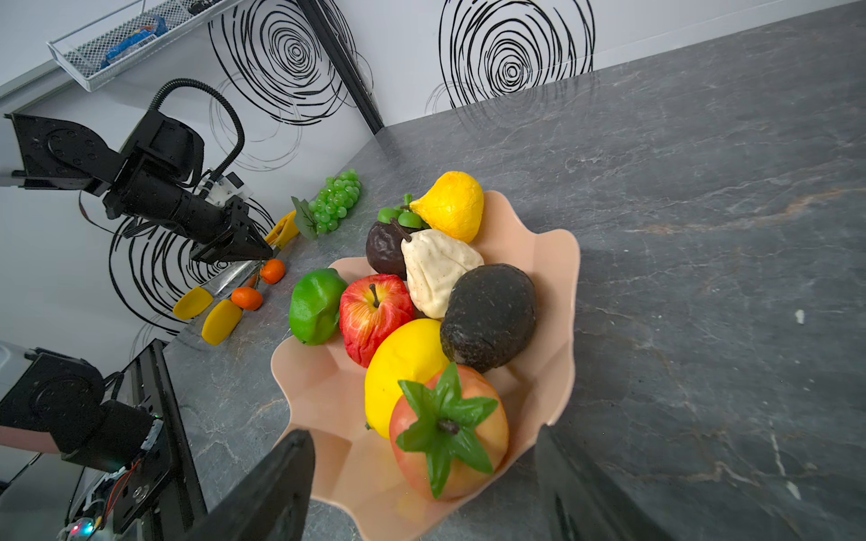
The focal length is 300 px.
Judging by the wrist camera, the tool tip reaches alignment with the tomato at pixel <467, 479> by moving down.
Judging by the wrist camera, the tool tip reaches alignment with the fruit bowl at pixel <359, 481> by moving down.
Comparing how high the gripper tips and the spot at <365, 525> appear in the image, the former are higher.
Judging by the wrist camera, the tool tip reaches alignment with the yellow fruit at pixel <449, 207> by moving up.
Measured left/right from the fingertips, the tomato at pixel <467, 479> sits 2.0 centimetres right.
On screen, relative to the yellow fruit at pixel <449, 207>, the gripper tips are lower.
